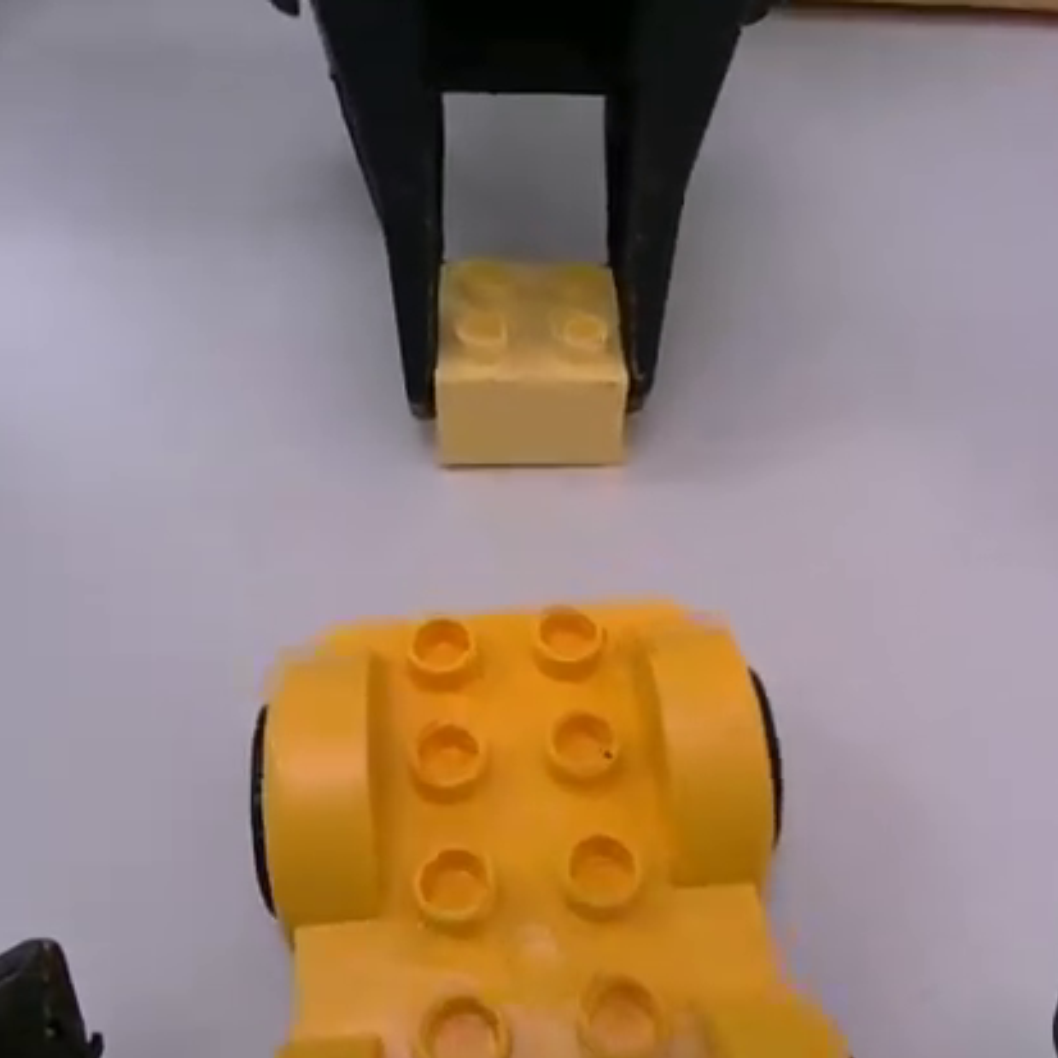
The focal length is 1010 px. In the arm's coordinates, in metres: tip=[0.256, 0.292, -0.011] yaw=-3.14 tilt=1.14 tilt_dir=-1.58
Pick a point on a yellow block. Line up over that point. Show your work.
Yellow block: pixel (529, 352)
Spot straight below the gripper: (569, 1020)
Offset right in the image ≈ -0.007 m
Offset up in the image ≈ 0.112 m
Image right, in the arm's axes = (cos(yaw), sin(yaw)) = (cos(-3.14), sin(-3.14)) = (-1.000, -0.002)
Image up, in the arm's axes = (-sin(yaw), cos(yaw)) = (0.002, -1.000)
Move = offset right · image right + offset up · image up = -0.007 · (-1.000, -0.002) + 0.112 · (0.002, -1.000) = (0.007, -0.112) m
New position = tip + move = (0.256, 0.292) + (0.007, -0.112) = (0.263, 0.180) m
Length of the move = √(0.007² + (-0.112)²) = 0.112 m
Lined up already (within 0.02 m)? 0.112 ≥ 0.02, so no
